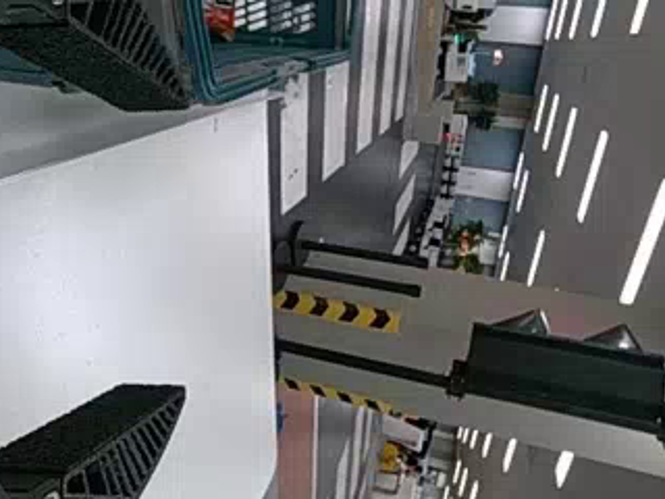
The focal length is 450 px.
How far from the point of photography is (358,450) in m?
7.709

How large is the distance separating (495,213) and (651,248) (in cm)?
1119.6

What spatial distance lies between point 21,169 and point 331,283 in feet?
8.669

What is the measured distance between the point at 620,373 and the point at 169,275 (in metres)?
1.751

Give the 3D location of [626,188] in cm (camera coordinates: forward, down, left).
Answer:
(457.3, -65.3, -312.5)

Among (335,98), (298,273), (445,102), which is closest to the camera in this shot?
(298,273)

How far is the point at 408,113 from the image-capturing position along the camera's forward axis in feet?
21.404

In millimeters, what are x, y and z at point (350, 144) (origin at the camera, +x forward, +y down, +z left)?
(3906, -912, -159)

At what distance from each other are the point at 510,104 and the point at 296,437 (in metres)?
12.772

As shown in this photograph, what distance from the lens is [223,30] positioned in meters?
0.467

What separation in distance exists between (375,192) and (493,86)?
393.29 inches

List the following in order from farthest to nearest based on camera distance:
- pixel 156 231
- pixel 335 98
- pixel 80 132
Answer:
pixel 335 98, pixel 156 231, pixel 80 132

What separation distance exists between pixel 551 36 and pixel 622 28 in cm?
684.1

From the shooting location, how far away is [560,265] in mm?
6801

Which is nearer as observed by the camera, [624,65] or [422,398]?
[422,398]

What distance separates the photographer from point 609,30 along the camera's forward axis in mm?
6259

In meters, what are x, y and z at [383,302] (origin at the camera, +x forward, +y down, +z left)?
(2.840, 0.335, -0.326)

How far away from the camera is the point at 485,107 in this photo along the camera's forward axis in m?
13.458

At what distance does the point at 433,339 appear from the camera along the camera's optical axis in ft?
8.692

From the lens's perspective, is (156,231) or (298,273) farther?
(298,273)

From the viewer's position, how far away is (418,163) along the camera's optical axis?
9.042 meters

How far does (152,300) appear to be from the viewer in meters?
0.492

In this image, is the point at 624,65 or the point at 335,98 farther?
the point at 624,65
